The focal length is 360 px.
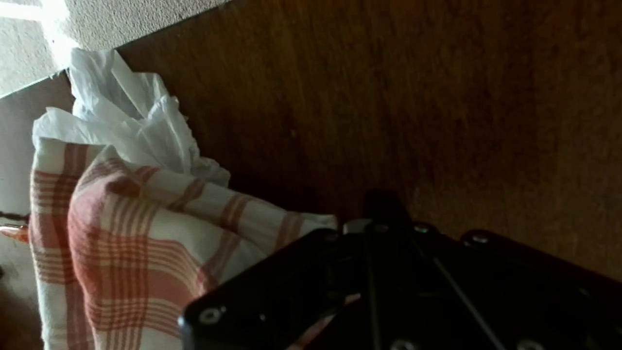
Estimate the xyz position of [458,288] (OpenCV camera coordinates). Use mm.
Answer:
(36, 28, 89)

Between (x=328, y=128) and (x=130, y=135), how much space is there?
115mm

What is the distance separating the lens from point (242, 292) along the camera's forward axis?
93mm

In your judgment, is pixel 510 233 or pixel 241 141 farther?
pixel 241 141

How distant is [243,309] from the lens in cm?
8.8

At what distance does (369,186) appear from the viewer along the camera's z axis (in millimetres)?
186

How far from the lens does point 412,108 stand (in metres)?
0.16

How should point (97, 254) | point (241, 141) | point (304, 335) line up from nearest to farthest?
point (304, 335) < point (97, 254) < point (241, 141)

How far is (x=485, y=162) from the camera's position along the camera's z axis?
0.527ft

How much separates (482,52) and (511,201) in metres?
0.07

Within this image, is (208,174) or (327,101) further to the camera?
(208,174)

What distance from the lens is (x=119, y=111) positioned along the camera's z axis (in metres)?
0.21

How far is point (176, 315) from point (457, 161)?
14.4 cm

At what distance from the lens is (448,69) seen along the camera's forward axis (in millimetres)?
152

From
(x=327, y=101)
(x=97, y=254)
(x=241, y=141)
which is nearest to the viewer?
(x=97, y=254)

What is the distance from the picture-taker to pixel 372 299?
0.276 ft

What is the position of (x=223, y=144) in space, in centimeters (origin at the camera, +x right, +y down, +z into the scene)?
(-5.2, -1.9, 20.8)

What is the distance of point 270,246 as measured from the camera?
155 millimetres

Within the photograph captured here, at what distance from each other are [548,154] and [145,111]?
20.9 cm

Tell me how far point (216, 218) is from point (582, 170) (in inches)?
6.17

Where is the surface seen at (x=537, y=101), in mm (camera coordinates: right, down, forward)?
(91, -31, 145)

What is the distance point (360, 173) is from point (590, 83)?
10.1cm

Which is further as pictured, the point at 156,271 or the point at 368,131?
the point at 368,131
